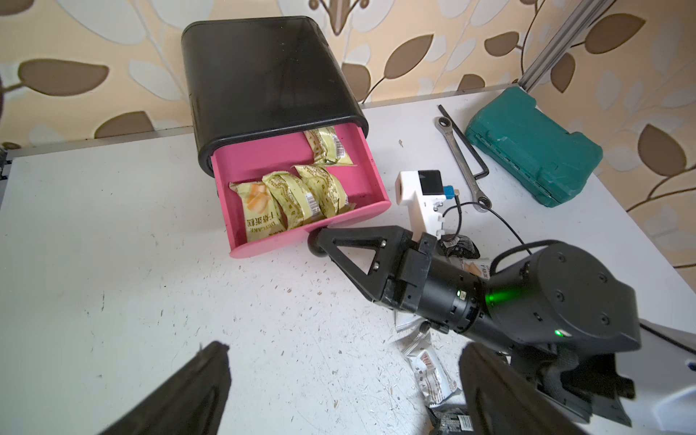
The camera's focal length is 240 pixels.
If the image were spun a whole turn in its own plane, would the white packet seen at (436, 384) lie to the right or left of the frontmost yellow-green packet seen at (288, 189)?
right
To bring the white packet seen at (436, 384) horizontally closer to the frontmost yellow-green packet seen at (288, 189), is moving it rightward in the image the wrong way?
yes
